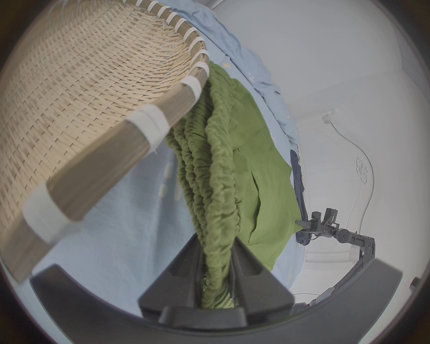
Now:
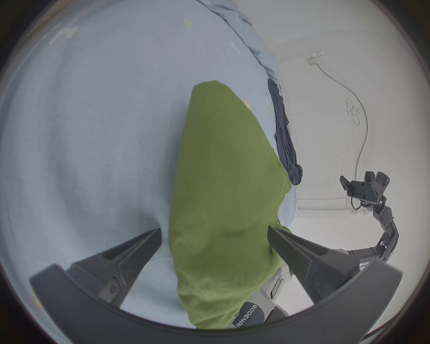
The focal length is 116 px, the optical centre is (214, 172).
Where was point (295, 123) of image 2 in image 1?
[309, 181]
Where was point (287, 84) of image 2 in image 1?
[303, 143]
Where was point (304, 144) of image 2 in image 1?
[315, 202]
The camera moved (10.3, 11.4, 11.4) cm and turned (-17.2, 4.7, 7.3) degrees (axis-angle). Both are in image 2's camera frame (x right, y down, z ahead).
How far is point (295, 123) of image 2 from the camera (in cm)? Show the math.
In image 1: (309, 181)
Lens distortion: too large to triangulate
Depth by eye ≈ 77.6 cm
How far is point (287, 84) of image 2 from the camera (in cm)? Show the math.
In image 1: (303, 143)
Lens distortion: too large to triangulate
Depth by eye ≈ 80.5 cm
